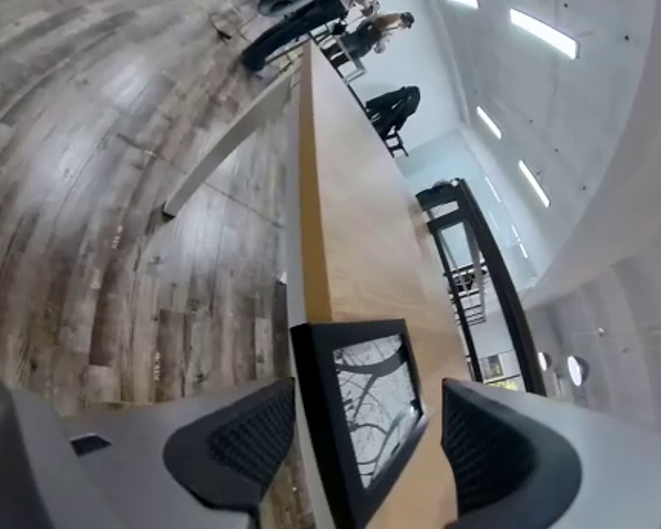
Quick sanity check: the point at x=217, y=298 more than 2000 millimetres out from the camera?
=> No.
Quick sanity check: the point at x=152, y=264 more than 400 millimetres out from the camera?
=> Yes.
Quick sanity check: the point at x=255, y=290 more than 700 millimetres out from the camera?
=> Yes.
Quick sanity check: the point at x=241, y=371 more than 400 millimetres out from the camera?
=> Yes.
